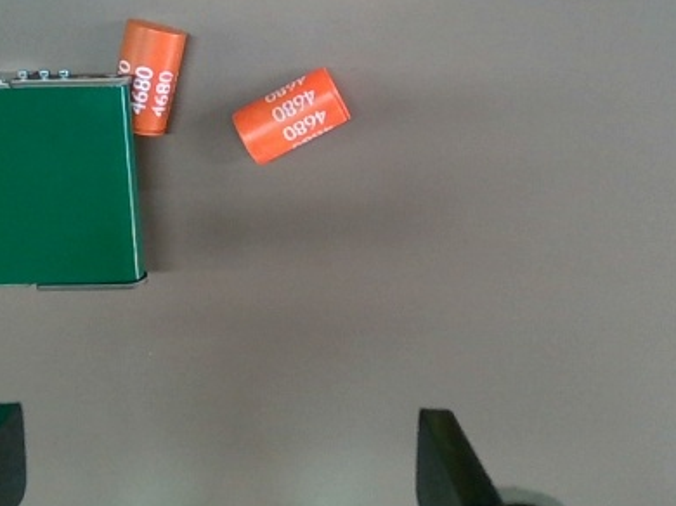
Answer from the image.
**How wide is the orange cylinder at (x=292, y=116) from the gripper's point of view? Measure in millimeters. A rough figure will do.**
roughly 45 millimetres

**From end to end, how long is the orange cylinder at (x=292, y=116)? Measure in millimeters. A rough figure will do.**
roughly 81 millimetres

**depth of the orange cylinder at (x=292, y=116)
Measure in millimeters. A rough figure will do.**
roughly 504 millimetres

